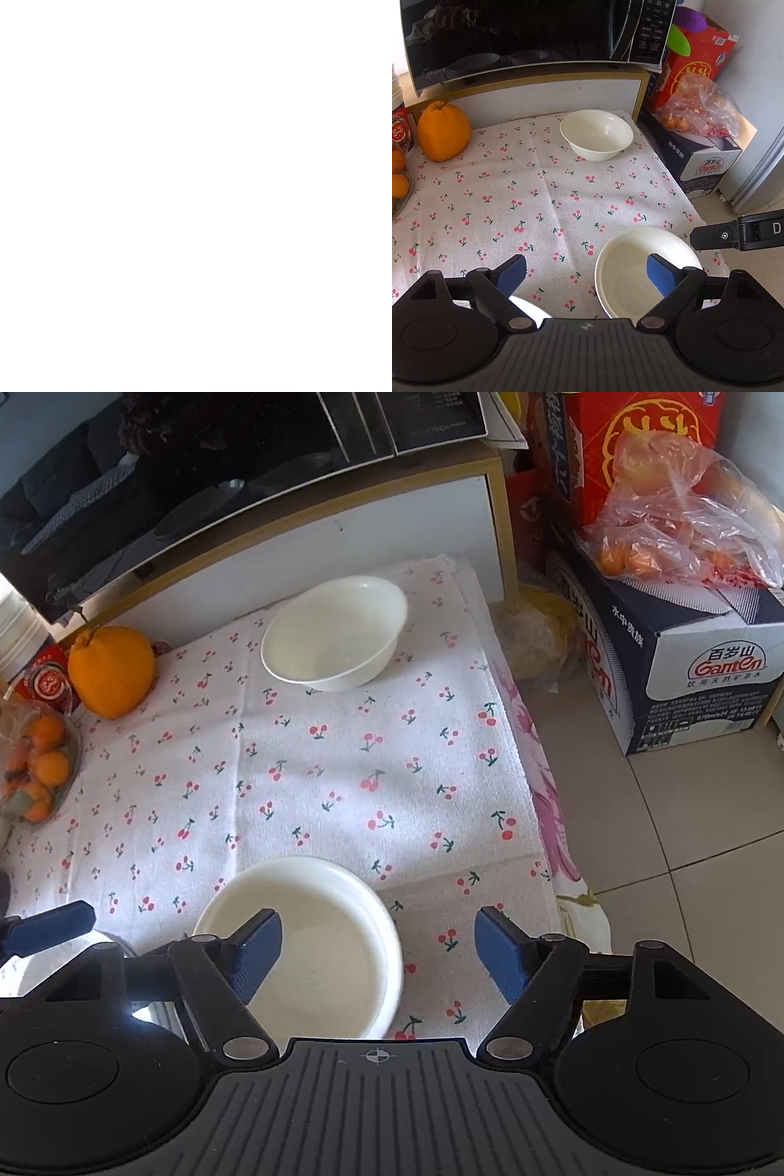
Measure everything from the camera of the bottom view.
### What's the camera depth reading for pixel (52, 605)?
[A] 485 millimeters [B] 325 millimeters
B

### From this vantage point, how far off is pixel (151, 714)?
[A] 769 millimeters [B] 398 millimeters
B

### From where this photo was taken, how far away is pixel (588, 760)?
[A] 400 millimeters [B] 595 millimeters
B

### Estimate the distance that separates pixel (229, 909) and pixel (355, 634).
[A] 1203 millimeters [B] 554 millimeters [C] 2613 millimeters [D] 255 millimeters
D

### Is the camera more than 300 millimeters away from pixel (414, 971)?
[A] Yes [B] No
B

### Now find how far pixel (52, 605) is from pixel (696, 928).
[A] 808 millimeters [B] 415 millimeters
A

### how far away is pixel (696, 928) from the camera in this shot
[A] 1820 millimeters [B] 450 millimeters [C] 905 millimeters
B

### Let me know whether pixel (229, 909) is farther from the camera than 89 millimeters.
[A] No [B] Yes
B

